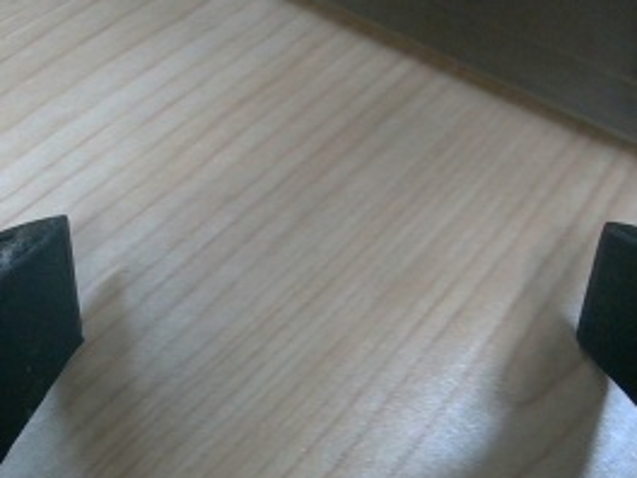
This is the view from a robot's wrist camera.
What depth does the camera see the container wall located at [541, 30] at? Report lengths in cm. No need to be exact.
12 centimetres

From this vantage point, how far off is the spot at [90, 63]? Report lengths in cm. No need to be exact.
12 centimetres

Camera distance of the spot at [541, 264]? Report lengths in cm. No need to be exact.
11 centimetres

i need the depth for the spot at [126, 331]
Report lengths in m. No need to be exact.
0.09 metres

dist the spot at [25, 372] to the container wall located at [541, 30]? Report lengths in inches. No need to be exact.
5 inches

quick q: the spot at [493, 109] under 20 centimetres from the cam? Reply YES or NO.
YES

